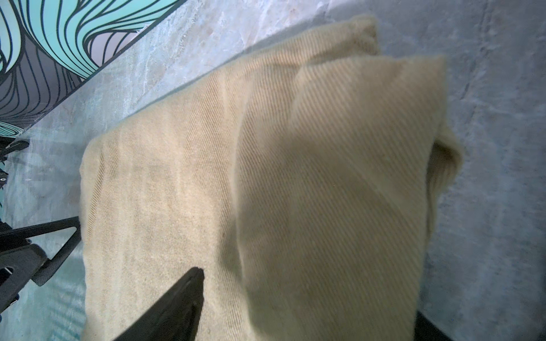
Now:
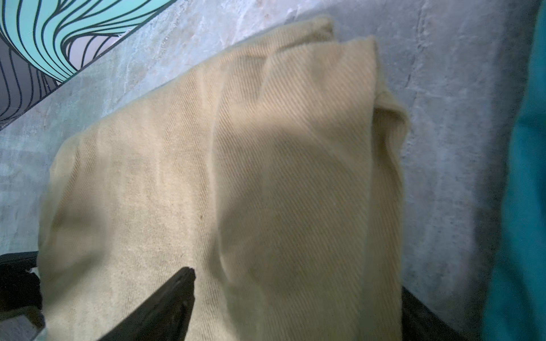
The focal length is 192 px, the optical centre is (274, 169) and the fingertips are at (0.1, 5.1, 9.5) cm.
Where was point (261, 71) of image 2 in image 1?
[292, 83]
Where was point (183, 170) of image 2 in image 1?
[205, 182]
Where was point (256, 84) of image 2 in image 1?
[286, 99]
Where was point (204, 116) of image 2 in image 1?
[226, 126]
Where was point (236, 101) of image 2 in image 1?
[262, 118]
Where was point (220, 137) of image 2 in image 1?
[243, 156]
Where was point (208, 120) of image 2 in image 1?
[230, 131]
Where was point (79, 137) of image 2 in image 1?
[103, 140]
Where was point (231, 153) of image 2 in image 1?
[255, 175]
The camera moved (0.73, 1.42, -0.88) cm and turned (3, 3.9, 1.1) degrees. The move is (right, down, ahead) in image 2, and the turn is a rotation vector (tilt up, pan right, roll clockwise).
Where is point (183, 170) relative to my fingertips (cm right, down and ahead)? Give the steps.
Match in image 1: (205, 182)
Lens distortion: small
With the camera's turn undone = (205, 182) rotated by (-3, -3.9, -1.1) degrees = (190, 194)
Shift in y = 194 - 170 = 24 px
Pixels from centre = 194 - 169 = 25 px
Depth = (focal length * move down - pixels from centre * move ahead) / shift = (192 * 1.42 - 25 * (-0.88)) / 24 = (272.64 - (-22)) / 24 = 294.64 / 24 = 12.3 cm
Right of the camera = (x - centre x) * depth / focal length = (183 - 274) * 12.3 / 192 = -5.8 cm
Down from the camera = (y - centre y) * depth / focal length = (170 - 169) * 12.3 / 192 = 0.1 cm
Offset = (right, down, depth) - fingertips = (-5.8, 0.1, 12.3) - (0.1, 5.1, 9.5) = (-5.9, -5.0, 2.8) cm
Is that point where the fingertips would close? no
